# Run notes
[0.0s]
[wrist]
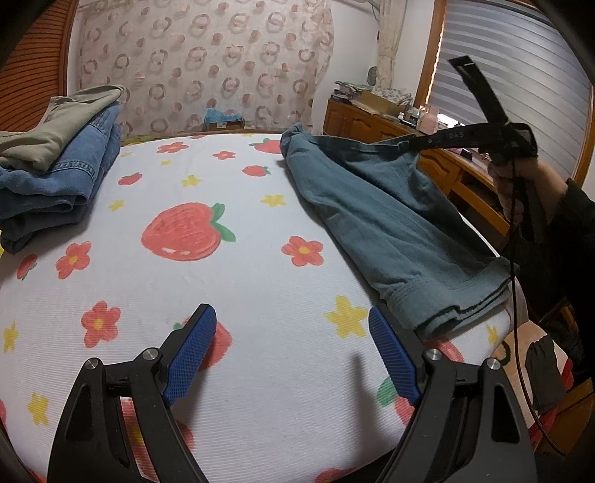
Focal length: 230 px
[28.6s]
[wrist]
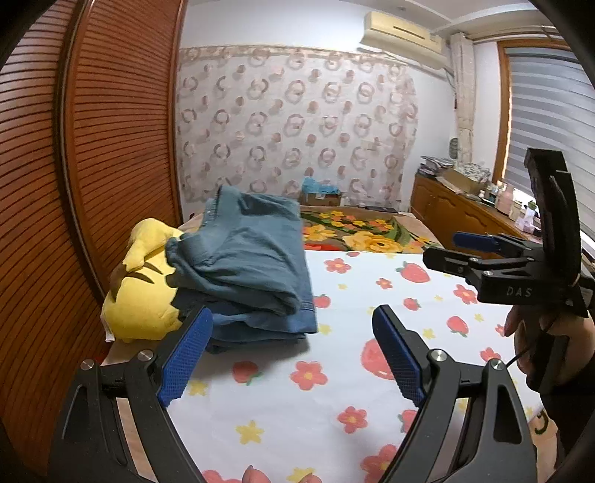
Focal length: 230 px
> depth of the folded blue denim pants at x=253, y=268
8.7 inches
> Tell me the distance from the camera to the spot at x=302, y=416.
7.5 inches
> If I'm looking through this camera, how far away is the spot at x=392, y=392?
8.3 inches
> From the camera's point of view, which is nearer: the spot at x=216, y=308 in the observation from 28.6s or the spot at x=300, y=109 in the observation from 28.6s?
the spot at x=216, y=308 in the observation from 28.6s
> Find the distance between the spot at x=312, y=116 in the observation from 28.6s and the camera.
65.7 inches
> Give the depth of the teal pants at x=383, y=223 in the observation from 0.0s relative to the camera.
7.6 inches
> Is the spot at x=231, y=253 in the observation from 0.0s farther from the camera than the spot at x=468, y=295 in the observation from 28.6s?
no
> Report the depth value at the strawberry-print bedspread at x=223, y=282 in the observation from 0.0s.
5.7 inches
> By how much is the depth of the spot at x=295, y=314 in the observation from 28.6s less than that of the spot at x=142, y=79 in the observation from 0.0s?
33.9 inches
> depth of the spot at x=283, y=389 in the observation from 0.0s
4.0 inches
